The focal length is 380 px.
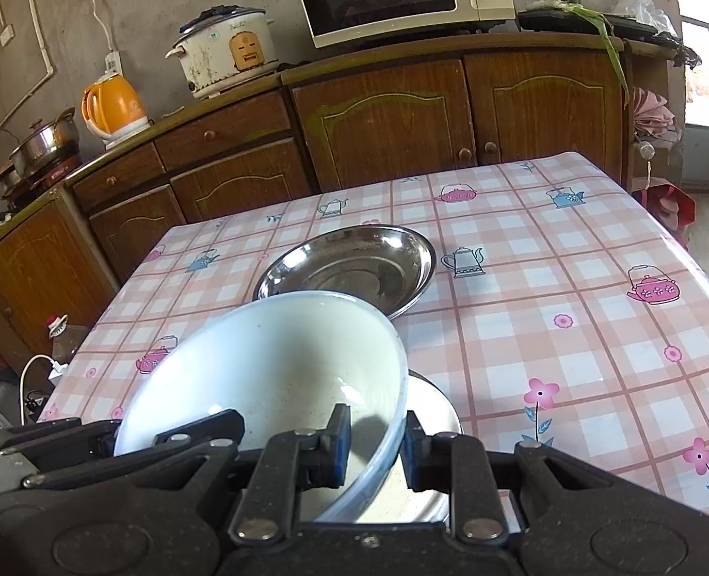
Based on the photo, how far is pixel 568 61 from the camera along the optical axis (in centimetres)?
59.5

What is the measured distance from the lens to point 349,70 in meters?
0.69

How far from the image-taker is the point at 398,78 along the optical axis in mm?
689

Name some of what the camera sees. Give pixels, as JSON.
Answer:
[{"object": "rough grey plaster wall", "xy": [135, 4]}]

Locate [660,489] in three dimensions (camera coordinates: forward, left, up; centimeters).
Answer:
(16.9, -20.5, -12.9)

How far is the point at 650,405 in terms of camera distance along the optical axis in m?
0.22

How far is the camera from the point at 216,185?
88.0 cm

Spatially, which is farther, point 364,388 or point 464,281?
point 464,281

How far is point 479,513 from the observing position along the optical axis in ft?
0.18

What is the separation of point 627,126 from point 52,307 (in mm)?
1645

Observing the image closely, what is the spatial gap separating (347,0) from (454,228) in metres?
0.58

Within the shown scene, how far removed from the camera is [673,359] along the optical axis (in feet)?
0.79

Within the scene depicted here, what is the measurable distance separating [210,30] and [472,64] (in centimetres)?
63.2

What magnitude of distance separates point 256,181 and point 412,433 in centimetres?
86.0

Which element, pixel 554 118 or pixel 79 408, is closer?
pixel 79 408

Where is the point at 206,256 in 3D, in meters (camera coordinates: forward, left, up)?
(0.618, 0.250, 0.056)

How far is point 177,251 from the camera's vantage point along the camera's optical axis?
0.67 m

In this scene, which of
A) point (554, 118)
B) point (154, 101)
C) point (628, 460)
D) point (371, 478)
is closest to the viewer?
point (371, 478)
